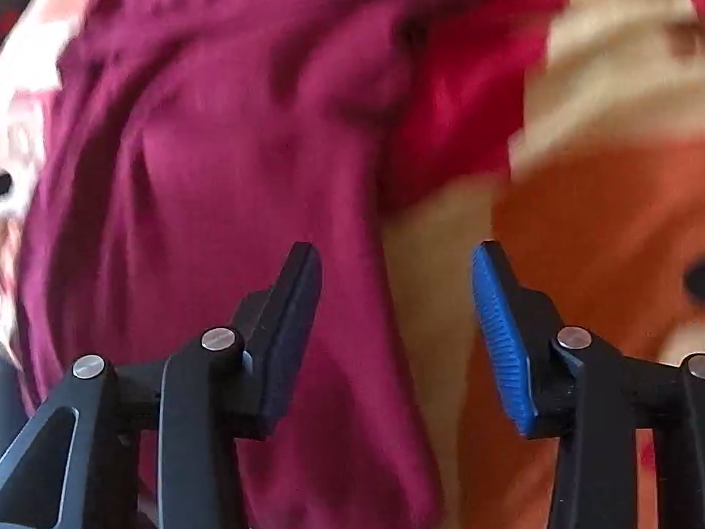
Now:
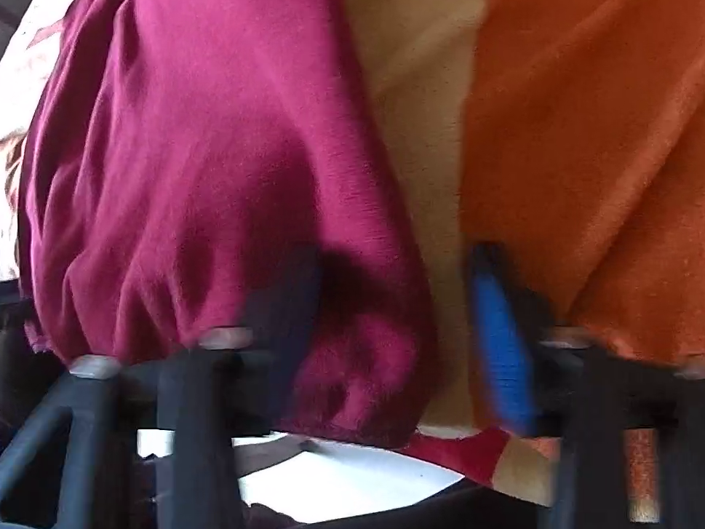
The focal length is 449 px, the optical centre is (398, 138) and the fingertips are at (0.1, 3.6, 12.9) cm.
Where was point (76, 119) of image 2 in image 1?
[85, 248]
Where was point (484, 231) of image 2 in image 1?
[478, 433]
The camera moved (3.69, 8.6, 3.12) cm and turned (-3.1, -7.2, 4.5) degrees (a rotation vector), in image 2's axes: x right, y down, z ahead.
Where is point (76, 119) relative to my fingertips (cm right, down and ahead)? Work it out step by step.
Match in image 1: (85, 248)
Lens distortion: too large to triangulate
Depth ≈ 23.3 cm
Right of the camera ≈ -20.6 cm
Down from the camera ≈ -1.2 cm
From the fingertips = (right, down, depth) - fingertips = (-20.6, -1.2, 23.3) - (0.1, 3.6, 12.9) = (-20.7, -4.8, 10.4) cm
Between the fingers? no
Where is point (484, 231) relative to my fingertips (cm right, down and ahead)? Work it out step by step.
Match in image 1: (478, 433)
Lens distortion: too large to triangulate
Depth ≈ 12.1 cm
Right of the camera = (x - centre x) * depth / focal length = (484 - 398) * 12.1 / 449 = 2.3 cm
Down from the camera = (y - centre y) * depth / focal length = (231 - 138) * 12.1 / 449 = 2.5 cm
From the fingertips = (right, down, depth) - fingertips = (2.3, 2.5, 12.1) - (0.1, 3.6, 12.9) = (2.2, -1.1, -0.8) cm
Between the fingers? maybe
